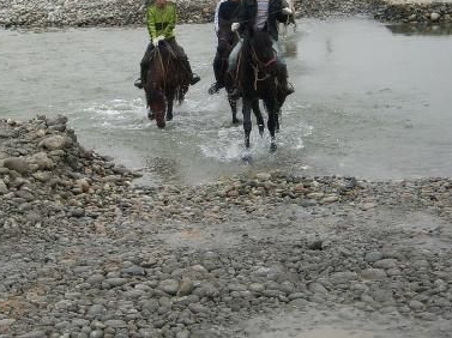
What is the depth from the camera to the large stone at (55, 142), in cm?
949.6
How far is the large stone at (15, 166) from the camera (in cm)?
877.3
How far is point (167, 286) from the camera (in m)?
6.416
